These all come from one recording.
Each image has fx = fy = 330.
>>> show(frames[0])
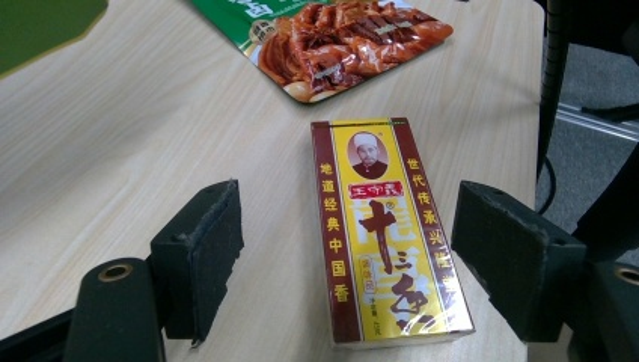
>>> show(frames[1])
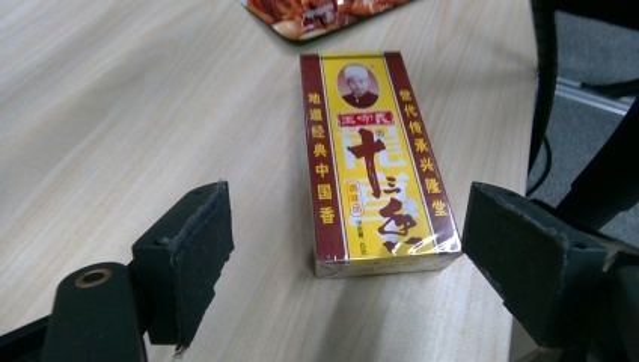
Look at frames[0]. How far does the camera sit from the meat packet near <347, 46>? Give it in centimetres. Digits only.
25.3
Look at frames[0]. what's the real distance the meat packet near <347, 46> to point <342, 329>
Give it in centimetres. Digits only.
20.5
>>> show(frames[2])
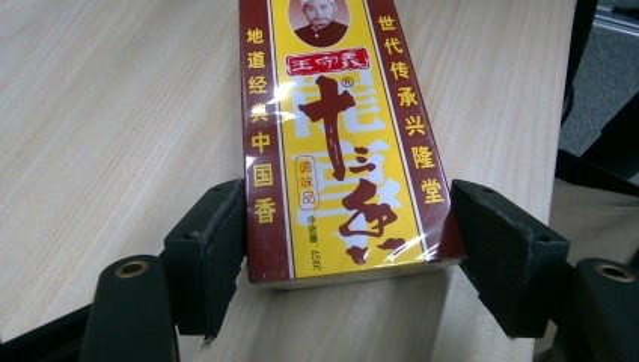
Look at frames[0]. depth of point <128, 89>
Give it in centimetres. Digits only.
23.6
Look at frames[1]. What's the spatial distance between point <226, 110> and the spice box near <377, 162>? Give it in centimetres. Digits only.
9.7
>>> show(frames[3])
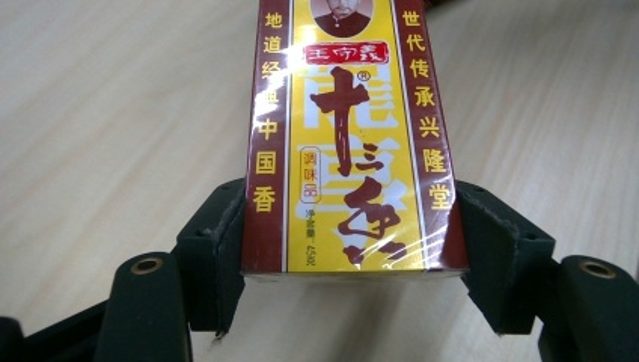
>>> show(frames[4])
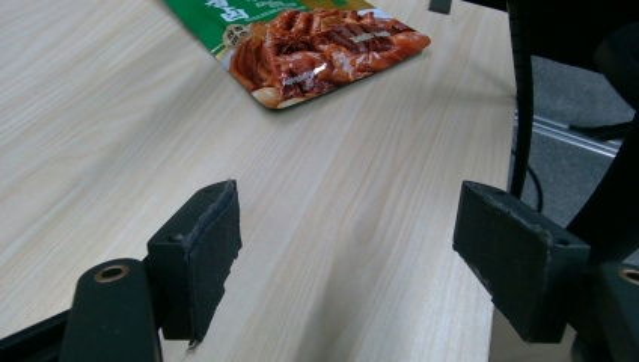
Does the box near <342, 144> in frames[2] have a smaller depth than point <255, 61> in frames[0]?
yes
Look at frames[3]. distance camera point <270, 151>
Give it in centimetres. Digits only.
8.3
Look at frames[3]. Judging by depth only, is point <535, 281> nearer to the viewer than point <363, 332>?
yes
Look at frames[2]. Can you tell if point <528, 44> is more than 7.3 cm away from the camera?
yes
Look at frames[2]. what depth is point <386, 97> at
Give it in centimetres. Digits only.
10.4
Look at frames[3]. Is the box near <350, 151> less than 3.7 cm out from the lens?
no
